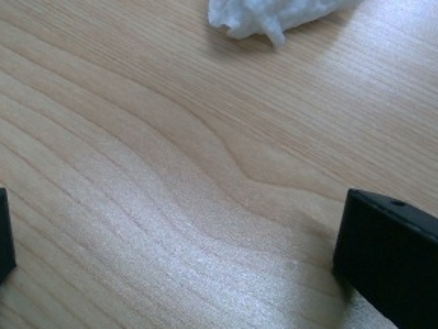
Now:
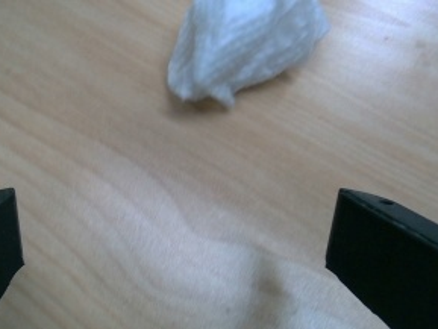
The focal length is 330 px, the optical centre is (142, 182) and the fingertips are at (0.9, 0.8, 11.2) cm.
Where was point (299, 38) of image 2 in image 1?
out of view
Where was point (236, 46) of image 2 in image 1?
out of view
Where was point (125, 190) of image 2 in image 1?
[164, 129]
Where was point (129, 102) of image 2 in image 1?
[165, 41]
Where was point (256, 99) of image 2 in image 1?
[306, 40]
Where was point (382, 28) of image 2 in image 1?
out of view
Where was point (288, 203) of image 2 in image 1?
[353, 147]
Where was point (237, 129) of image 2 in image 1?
[287, 69]
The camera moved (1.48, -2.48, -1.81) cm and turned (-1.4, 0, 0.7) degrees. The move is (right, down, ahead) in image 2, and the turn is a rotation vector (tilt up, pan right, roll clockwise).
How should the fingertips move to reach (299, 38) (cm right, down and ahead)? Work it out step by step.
In image 1: out of view, so can't triangulate
Depth by eye ≈ 13.7 cm
Right of the camera = (x − centre x) × depth ÷ focal length = (299 − 142) × 13.7 ÷ 330 = 6.5 cm
Down from the camera = (y − centre y) × depth ÷ focal length = (38 − 182) × 13.7 ÷ 330 = -6.0 cm
From the fingertips = (right, down, depth) − fingertips = (6.5, -6.0, 13.7) − (0.9, 0.8, 11.2) = (5.6, -6.8, 2.5) cm
Between the fingers? no
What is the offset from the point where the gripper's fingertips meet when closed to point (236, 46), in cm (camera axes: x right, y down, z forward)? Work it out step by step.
In image 1: out of view, so can't triangulate
Depth by eye ≈ 13.0 cm
Right of the camera = (x − centre x) × depth ÷ focal length = (236 − 142) × 13.0 ÷ 330 = 3.7 cm
Down from the camera = (y − centre y) × depth ÷ focal length = (46 − 182) × 13.0 ÷ 330 = -5.4 cm
From the fingertips = (right, down, depth) − fingertips = (3.7, -5.4, 13.0) − (0.9, 0.8, 11.2) = (2.8, -6.2, 1.8) cm
Between the fingers? no
